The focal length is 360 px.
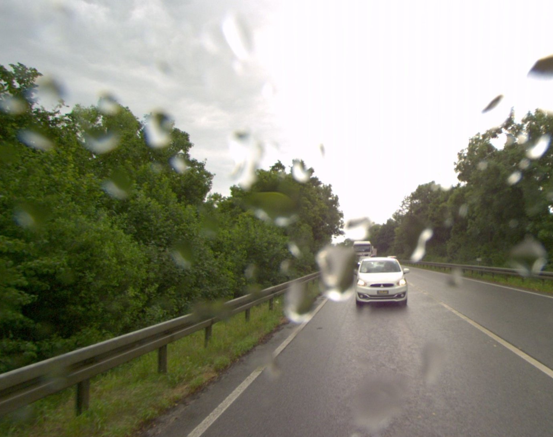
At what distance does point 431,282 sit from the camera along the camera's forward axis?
1886cm

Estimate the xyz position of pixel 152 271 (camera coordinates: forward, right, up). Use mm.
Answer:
(9349, -2663, -1271)

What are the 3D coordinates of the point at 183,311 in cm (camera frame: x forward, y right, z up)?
(887, -196, -213)

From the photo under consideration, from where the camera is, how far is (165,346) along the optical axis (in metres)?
5.08

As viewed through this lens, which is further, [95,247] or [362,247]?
[362,247]

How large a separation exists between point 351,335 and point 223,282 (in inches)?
199

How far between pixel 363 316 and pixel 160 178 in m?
9.18

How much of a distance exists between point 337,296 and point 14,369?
36.3 feet

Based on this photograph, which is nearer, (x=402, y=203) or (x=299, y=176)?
(x=299, y=176)

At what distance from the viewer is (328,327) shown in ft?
27.4

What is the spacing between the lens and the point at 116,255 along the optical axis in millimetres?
7533

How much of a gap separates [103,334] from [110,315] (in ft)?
1.11

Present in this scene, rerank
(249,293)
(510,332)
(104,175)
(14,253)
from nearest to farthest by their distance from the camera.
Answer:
1. (14,253)
2. (510,332)
3. (104,175)
4. (249,293)

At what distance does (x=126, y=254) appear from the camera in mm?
8022

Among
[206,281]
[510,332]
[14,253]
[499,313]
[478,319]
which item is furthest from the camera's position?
[206,281]

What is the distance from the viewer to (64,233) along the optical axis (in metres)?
6.66

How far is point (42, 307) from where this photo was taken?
6733 millimetres

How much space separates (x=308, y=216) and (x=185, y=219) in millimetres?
17110

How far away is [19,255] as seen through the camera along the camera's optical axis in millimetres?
5569

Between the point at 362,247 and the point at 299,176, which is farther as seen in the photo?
the point at 362,247

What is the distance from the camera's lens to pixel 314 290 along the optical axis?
654 inches

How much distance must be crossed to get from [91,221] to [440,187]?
167 feet

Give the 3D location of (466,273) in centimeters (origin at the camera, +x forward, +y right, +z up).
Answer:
(2598, 1511, -424)
